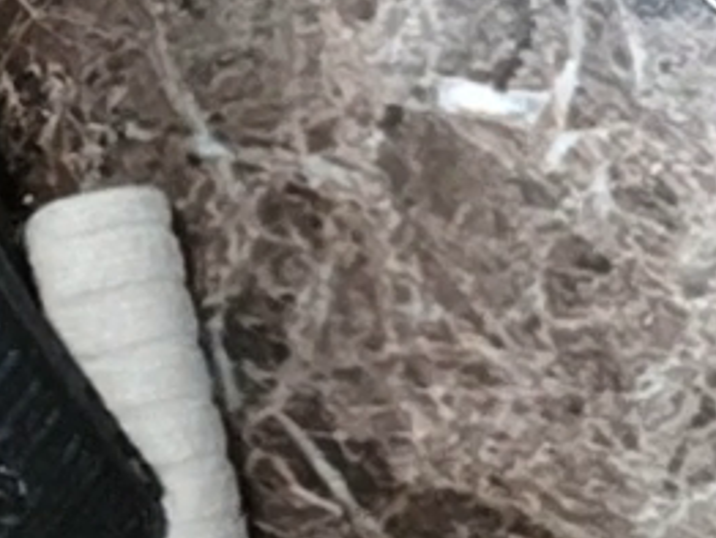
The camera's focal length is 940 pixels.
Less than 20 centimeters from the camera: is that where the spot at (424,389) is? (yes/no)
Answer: yes
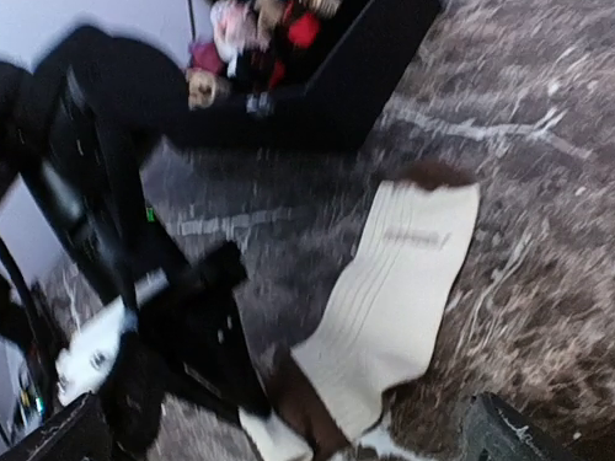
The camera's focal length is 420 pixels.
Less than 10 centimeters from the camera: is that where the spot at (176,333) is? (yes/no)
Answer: no
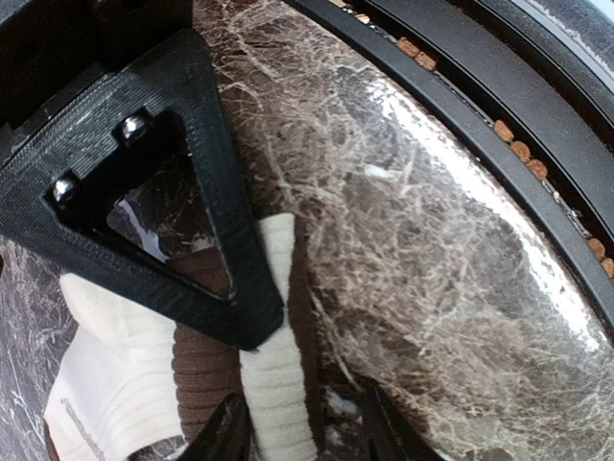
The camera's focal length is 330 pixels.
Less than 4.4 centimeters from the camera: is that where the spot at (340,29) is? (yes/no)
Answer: no
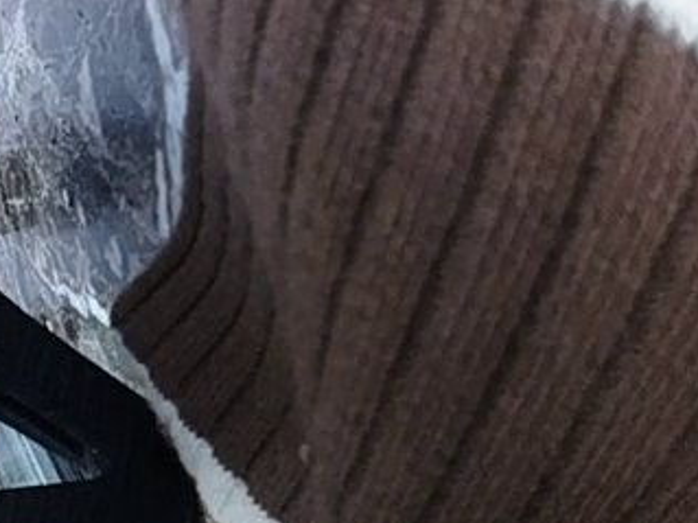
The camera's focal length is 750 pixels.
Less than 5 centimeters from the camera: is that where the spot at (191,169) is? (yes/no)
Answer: no
